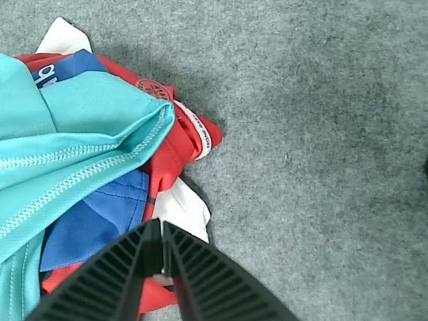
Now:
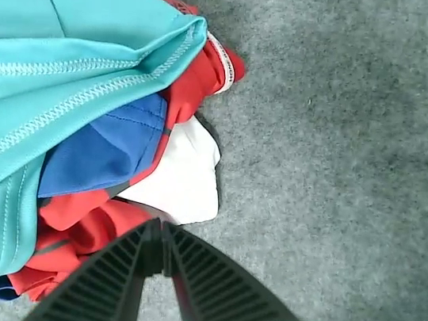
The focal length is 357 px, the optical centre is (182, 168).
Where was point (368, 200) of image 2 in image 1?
[356, 244]
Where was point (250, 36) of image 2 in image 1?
[225, 103]
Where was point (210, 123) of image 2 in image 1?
[198, 184]
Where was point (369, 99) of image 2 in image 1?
[341, 149]
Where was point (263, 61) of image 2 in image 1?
[239, 124]
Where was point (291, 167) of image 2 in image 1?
[278, 219]
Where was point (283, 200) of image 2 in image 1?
[275, 251]
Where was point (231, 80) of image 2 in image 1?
[209, 146]
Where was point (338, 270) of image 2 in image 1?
[338, 317]
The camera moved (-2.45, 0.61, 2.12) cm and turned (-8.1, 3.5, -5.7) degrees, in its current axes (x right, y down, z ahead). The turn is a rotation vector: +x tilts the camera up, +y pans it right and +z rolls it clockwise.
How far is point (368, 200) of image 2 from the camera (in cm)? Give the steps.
Same point in image 1: (356, 244)
Lens distortion: small
With the camera's turn undone = (356, 244) rotated by (8.1, -3.5, 5.7) degrees = (321, 206)
Parallax in x = 321 - 368 = -47 px
Pixels from centre = 321 - 182 = 139 px
Depth = (focal length * move right - pixels from centre * move ahead) / parallax = (357 * (-2.45) - 139 * 2.12) / (-47) = (-874.65 - 294.68) / (-47) = -1169.33 / (-47) = 24.9 cm
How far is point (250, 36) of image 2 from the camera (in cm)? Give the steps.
Same point in image 1: (225, 103)
Lens distortion: small
With the camera's turn undone = (225, 103) rotated by (8.1, -3.5, 5.7) degrees = (213, 53)
Parallax in x = 213 - 250 = -37 px
Pixels from centre = 213 - 182 = 31 px
Depth = (focal length * move right - pixels from centre * move ahead) / parallax = (357 * (-2.45) - 31 * 2.12) / (-37) = (-874.65 - 65.72) / (-37) = -940.37 / (-37) = 25.4 cm
